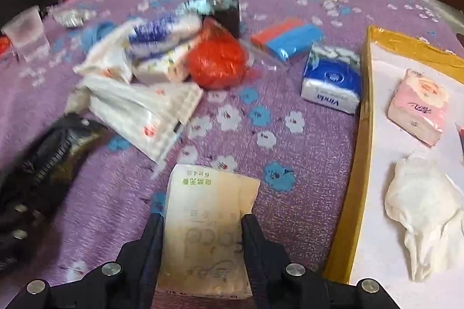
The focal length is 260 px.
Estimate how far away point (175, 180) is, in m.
0.128
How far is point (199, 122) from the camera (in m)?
0.213
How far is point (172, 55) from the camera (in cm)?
22.2
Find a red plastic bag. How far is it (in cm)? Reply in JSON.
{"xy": [218, 60], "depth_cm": 21.5}
